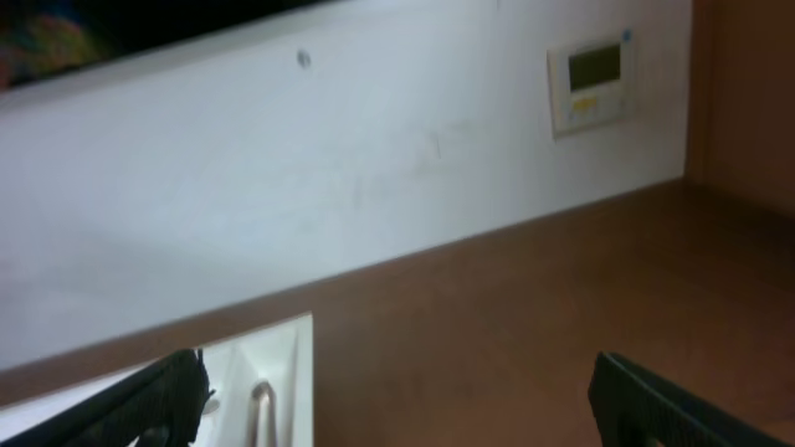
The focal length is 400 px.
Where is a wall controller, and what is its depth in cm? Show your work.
Location: (591, 66)
Edge pixels: (551, 95), (634, 71)
Size in the image = √((634 − 551)² + (95 − 71)²) = 86 px
Real size ≈ 13.3 cm
Distance = focal length × real size / size in the image = 400 × 13.3 / 86 = 61.9 cm
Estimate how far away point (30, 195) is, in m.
0.57
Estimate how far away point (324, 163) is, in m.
0.61
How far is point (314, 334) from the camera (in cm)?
54.2
